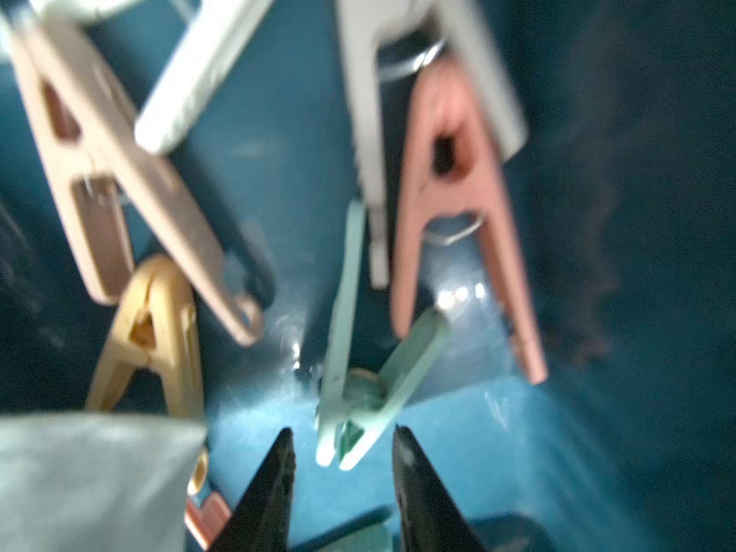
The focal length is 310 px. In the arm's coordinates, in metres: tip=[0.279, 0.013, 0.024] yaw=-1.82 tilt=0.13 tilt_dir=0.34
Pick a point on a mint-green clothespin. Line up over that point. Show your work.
Mint-green clothespin: pixel (372, 399)
Spot straight below the gripper: (338, 446)
Gap right in the picture ≈ 0.010 m
Gap up in the picture ≈ 0.013 m
Picture right, in the arm's axes = (cos(yaw), sin(yaw)) = (cos(-1.82), sin(-1.82)) = (-0.247, -0.969)
Picture up, in the arm's axes = (-sin(yaw), cos(yaw)) = (0.969, -0.247)
Move = gap right · picture right + gap up · picture up = 0.010 · (-0.247, -0.969) + 0.013 · (0.969, -0.247) = (0.010, -0.013) m
New position = tip + move = (0.279, 0.013) + (0.010, -0.013) = (0.289, 0.000) m
Distance to move = √(0.010² + (-0.013)²) = 0.016 m
Lined up before the move (within 0.02 m)? 0.016 < 0.02, so yes
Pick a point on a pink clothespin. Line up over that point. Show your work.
Pink clothespin: pixel (446, 110)
Spot straight below the gripper: (338, 446)
Gap right in the picture ≈ 0.022 m
Gap up in the picture ≈ 0.087 m
Picture right, in the arm's axes = (cos(yaw), sin(yaw)) = (cos(-1.82), sin(-1.82)) = (-0.247, -0.969)
Picture up, in the arm's axes = (-sin(yaw), cos(yaw)) = (0.969, -0.247)
Move = gap right · picture right + gap up · picture up = 0.022 · (-0.247, -0.969) + 0.087 · (0.969, -0.247) = (0.079, -0.043) m
New position = tip + move = (0.279, 0.013) + (0.079, -0.043) = (0.358, -0.030) m
Distance to move = √(0.079² + (-0.043)²) = 0.090 m
Lined up before the move (within 0.02 m)? 0.090 ≥ 0.02, so no
